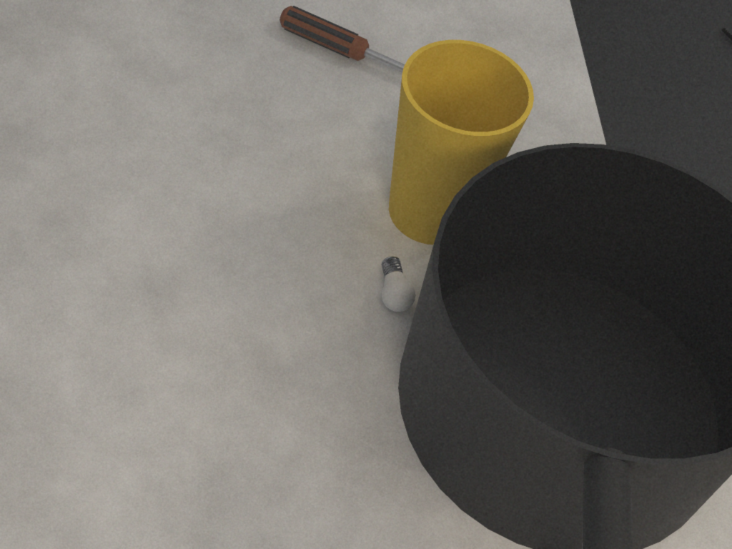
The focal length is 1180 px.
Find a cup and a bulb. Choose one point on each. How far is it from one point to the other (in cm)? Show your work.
Cup: at (440, 150), depth ≈ 66.8 cm
Bulb: at (396, 286), depth ≈ 70.0 cm
Difference in the image plane ≈ 8.1 cm
Depth difference = 70.0 − 66.8 = 3.2 cm
Distance = √(difference in the image plane² + depth difference²) = √(8.1² + 3.2²) = 8.7 cm
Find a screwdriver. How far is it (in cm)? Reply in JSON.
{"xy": [332, 36], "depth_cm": 82.8}
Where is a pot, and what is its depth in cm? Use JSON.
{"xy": [577, 346], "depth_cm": 71.3}
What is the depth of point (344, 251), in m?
0.73
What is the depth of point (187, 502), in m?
0.62
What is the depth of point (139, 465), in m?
0.63
